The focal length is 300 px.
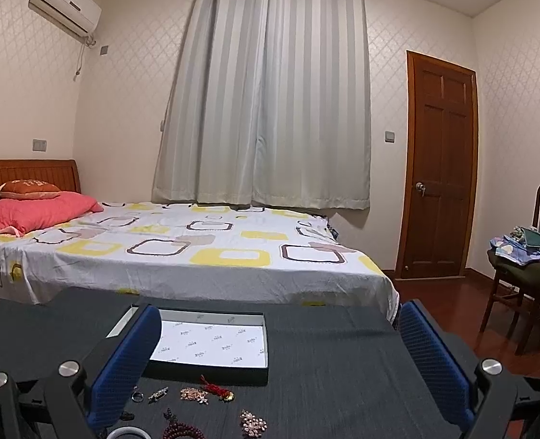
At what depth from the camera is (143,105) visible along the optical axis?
2.168 meters

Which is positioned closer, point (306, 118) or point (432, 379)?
point (432, 379)

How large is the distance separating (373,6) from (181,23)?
1710mm

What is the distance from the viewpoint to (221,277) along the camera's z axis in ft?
2.784

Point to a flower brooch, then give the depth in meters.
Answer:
[253, 424], 0.350 meters

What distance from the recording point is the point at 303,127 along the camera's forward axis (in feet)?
6.996

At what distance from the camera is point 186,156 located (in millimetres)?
2179

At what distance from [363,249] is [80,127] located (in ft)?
8.941

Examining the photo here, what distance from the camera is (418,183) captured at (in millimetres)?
2278

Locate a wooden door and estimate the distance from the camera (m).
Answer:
[440, 175], 2.276 m

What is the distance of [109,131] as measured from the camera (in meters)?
2.186

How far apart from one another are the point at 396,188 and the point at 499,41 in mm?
1870

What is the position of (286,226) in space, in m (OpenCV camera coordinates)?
(0.091, 0.040, 1.590)

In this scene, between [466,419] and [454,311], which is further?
[454,311]

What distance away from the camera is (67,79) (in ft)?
6.200

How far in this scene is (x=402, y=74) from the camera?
2.147 metres

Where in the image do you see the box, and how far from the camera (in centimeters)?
(212,345), 55.7 centimeters

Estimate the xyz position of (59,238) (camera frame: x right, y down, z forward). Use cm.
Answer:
(-93.6, 8.2, 106.2)

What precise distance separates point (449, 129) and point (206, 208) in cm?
220.7

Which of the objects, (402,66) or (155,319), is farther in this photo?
(402,66)
